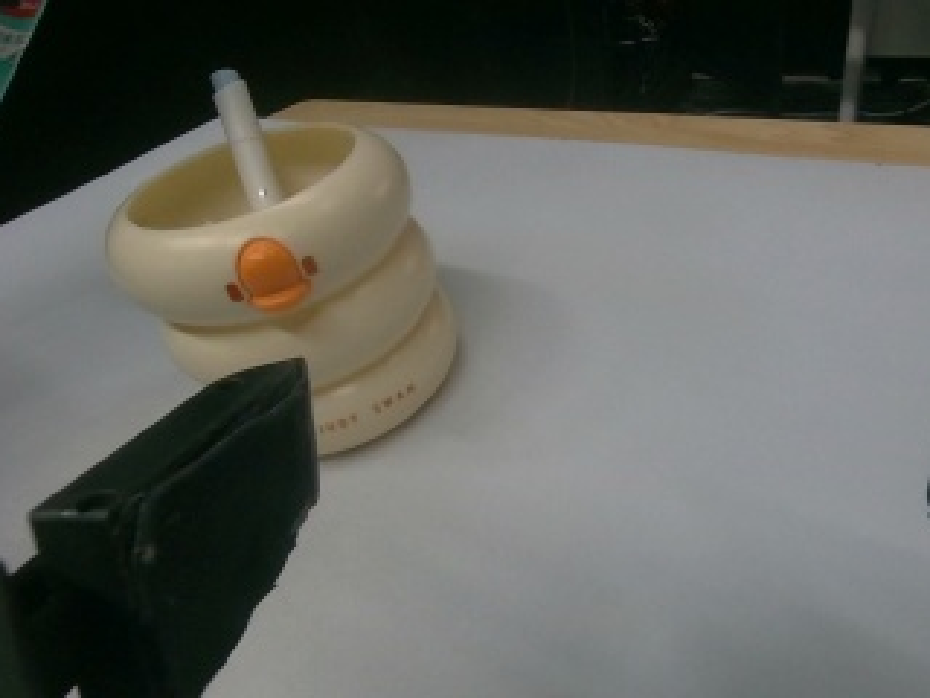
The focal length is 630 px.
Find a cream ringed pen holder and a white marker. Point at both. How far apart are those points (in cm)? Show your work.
Cream ringed pen holder: pixel (289, 280), depth ≈ 18.7 cm
White marker: pixel (239, 120), depth ≈ 23.0 cm
Offset in the image plane ≈ 7.4 cm
Depth offset = 23.0 - 18.7 = 4.3 cm
Straight-line distance = √(offset in the image plane² + depth offset²) = √(7.4² + 4.3²) = 8.6 cm
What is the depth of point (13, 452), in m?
0.277
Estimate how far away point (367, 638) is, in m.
0.186
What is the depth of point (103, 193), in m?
0.516
